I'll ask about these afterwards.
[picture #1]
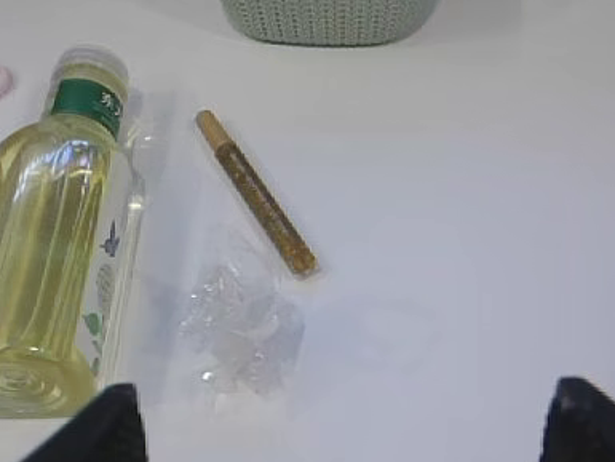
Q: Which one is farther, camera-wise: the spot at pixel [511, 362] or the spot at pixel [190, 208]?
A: The spot at pixel [190, 208]
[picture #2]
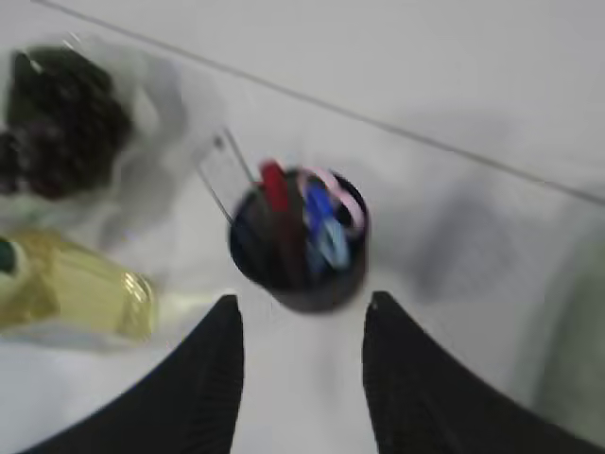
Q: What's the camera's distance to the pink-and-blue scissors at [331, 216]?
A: 252 mm
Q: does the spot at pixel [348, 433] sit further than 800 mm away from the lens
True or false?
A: False
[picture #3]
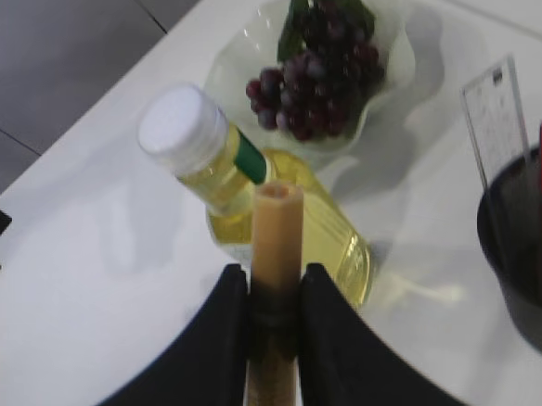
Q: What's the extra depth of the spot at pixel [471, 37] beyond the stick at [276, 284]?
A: 297 mm
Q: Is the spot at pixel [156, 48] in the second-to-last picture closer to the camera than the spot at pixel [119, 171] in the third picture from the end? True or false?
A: False
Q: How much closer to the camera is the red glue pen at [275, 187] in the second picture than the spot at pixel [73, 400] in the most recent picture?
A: 170 mm
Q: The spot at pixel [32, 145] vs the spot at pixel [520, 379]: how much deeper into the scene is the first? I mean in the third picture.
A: 829 mm
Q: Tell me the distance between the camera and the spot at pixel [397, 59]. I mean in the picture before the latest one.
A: 434 mm
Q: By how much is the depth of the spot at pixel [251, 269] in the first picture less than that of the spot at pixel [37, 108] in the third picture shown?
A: 644 mm
